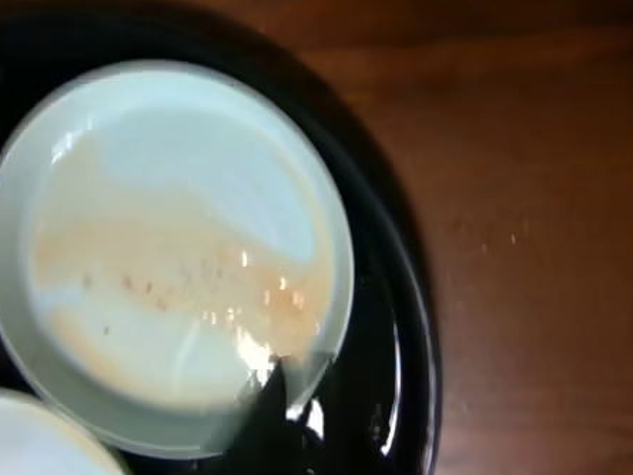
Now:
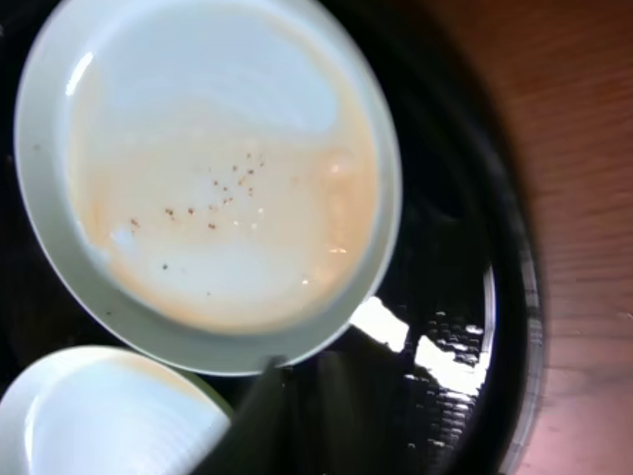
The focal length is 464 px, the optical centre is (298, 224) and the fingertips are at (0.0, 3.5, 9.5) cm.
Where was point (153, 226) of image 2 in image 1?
[107, 288]
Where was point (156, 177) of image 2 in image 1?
[120, 247]
